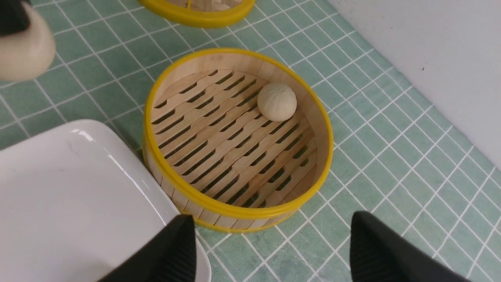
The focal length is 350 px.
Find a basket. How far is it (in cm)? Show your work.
Position in the image: (239, 165)
Edges: (173, 63), (296, 210)
Size in pixels = √((296 − 173)² + (210 − 63)²) = 192 px
Actual size ≈ 22.2 cm
Distance from the camera = focal length × actual size / size in pixels = 350 × 22.2 / 192 = 40.5 cm
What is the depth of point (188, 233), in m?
0.106
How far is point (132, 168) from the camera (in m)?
0.389
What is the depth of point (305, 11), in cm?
65.8
